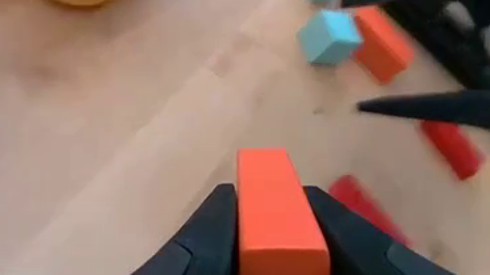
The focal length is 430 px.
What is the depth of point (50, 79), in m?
0.218
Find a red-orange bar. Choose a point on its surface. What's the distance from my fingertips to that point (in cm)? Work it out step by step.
Where the fingertips would meet: at (265, 211), depth ≈ 11.0 cm
Red-orange bar: at (278, 244), depth ≈ 7.2 cm
Ahead = object depth - fingertip depth = 7.2 - 11.0 = -3.8 cm
Right of the fingertips ≈ -0.1 cm
Down from the fingertips ≈ -0.1 cm
Total distance = √(ahead² + right² + down²) = √((-3.8)² + (-0.1)² + (-0.1)²) = 3.8 cm
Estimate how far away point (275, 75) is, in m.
0.308
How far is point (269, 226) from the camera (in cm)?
7.9
